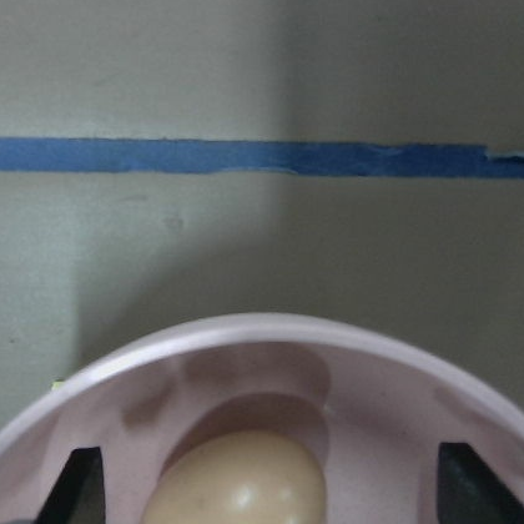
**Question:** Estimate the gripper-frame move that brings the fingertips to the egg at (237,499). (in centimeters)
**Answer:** 0.8 centimeters to the left / 0.3 centimeters down / 1.3 centimeters back

